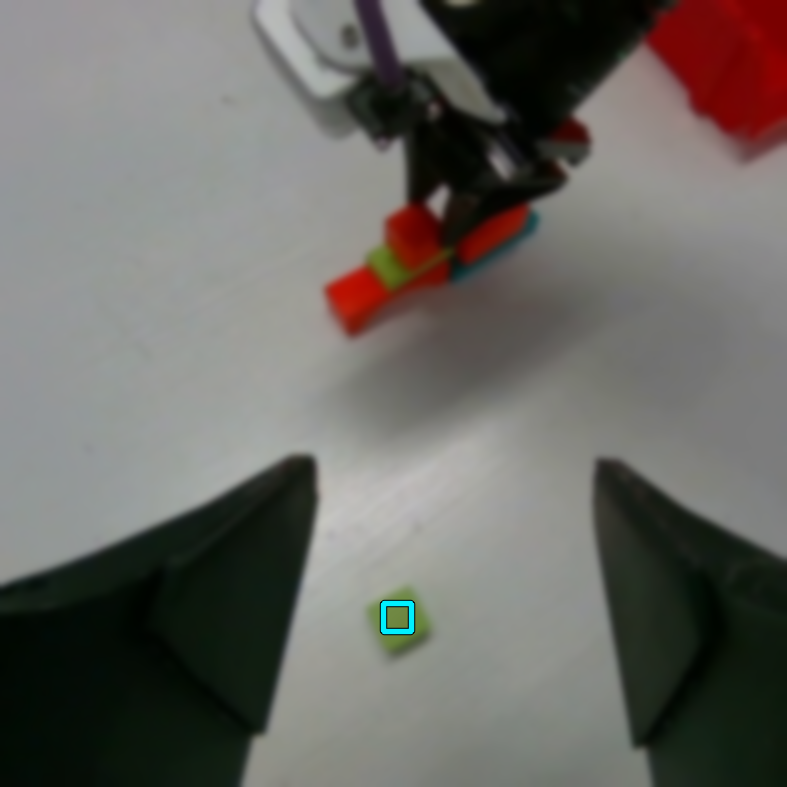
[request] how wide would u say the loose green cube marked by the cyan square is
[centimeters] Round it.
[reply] 3 cm.
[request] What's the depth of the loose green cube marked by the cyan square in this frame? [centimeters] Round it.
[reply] 34 cm.
